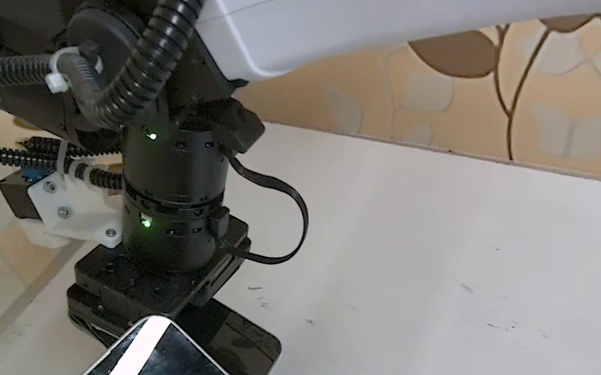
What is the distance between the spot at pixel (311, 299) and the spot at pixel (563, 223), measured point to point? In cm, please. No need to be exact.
Approx. 25 cm
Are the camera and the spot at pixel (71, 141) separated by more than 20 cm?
Yes
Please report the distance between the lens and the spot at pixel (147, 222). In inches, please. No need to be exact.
Approx. 12 in
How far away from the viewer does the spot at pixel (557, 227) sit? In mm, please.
Approx. 445 mm
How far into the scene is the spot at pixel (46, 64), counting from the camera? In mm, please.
Approx. 218 mm
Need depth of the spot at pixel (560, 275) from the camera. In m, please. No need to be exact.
Approx. 0.41 m
